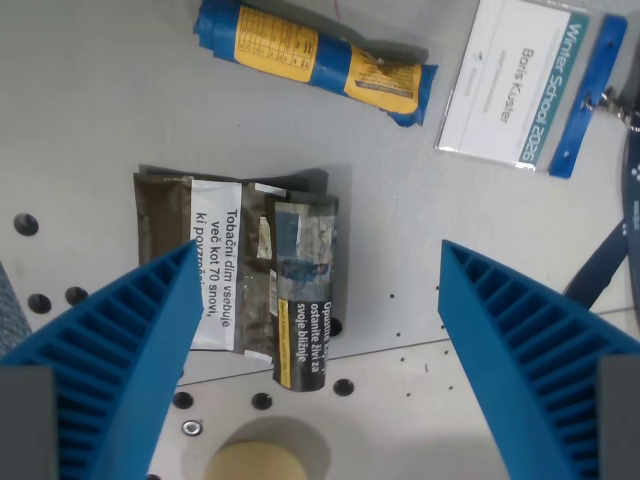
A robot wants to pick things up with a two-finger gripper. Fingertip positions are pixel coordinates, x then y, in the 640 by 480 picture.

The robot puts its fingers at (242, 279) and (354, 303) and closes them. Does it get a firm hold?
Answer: Yes

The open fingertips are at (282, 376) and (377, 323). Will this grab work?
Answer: No

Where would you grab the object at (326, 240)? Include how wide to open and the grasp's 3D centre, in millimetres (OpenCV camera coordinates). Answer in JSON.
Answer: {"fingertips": [[252, 280], [346, 286]], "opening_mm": 71, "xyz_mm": [-18, 28, 458]}

